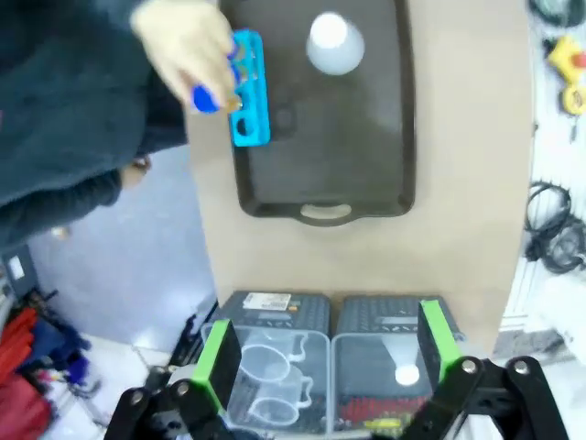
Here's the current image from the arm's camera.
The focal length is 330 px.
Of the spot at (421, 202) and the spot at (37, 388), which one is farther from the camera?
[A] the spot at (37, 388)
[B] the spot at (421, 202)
A
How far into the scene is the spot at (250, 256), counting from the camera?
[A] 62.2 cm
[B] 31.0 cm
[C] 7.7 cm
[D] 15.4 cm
A
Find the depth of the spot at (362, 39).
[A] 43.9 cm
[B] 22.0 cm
A
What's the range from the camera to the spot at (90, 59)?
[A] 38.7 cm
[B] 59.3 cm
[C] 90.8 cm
A
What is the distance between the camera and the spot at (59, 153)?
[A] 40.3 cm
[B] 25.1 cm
A
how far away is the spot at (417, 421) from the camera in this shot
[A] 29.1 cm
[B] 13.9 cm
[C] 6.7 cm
C
